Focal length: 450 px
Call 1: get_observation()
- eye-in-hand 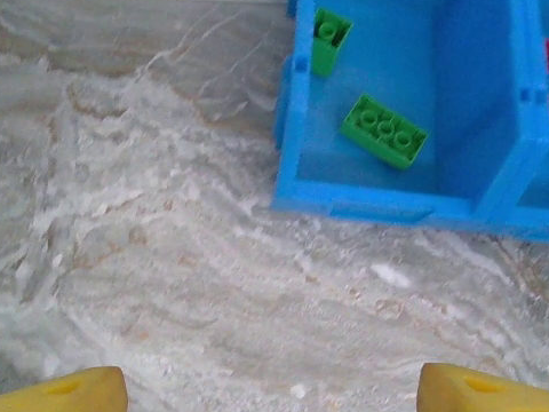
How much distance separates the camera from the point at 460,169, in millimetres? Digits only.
343
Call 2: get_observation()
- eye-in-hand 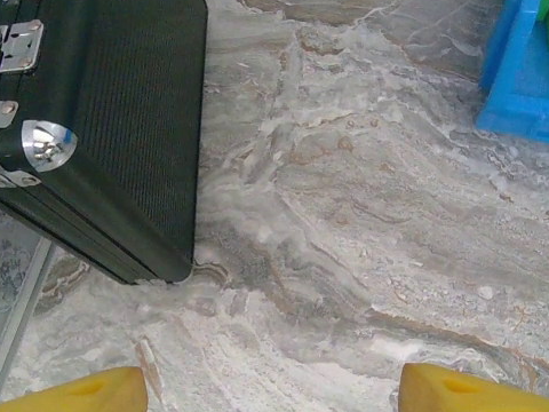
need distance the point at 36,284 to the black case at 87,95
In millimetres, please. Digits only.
265
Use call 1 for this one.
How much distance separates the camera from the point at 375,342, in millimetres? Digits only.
339
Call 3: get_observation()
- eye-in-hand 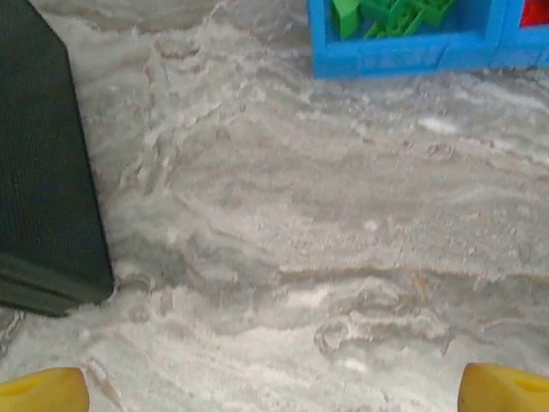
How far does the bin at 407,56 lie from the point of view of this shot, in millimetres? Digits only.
389
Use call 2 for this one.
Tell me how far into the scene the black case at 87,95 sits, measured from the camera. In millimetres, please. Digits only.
202
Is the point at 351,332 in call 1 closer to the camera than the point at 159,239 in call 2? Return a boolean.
False
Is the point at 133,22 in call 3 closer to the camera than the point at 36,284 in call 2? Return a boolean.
False
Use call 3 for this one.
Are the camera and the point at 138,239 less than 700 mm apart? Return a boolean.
True
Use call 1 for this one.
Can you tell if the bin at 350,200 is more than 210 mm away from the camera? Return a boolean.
True
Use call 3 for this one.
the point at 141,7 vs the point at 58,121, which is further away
point at 141,7
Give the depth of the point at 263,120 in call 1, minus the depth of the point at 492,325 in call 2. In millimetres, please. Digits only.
59
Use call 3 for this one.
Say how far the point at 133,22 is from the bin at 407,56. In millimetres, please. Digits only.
309
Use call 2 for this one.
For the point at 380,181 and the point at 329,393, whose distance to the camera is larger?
point at 380,181
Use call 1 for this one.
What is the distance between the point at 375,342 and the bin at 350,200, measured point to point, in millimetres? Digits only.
113
